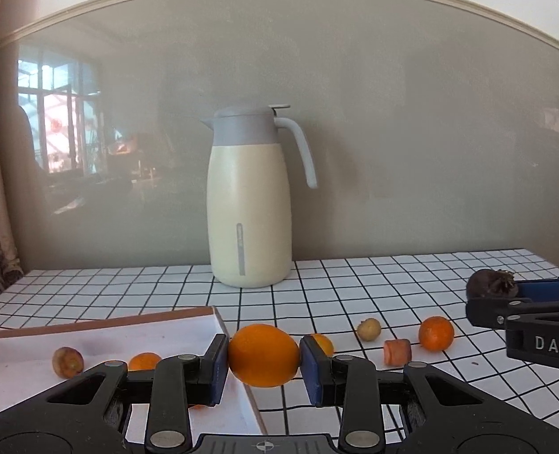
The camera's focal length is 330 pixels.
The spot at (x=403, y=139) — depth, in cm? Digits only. 61.1
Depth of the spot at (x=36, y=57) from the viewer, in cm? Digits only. 51.3
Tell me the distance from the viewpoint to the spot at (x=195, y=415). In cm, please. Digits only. 25.2
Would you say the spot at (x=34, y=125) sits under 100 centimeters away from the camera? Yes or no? yes
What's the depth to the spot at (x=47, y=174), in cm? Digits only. 58.1
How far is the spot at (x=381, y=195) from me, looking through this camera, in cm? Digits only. 63.5
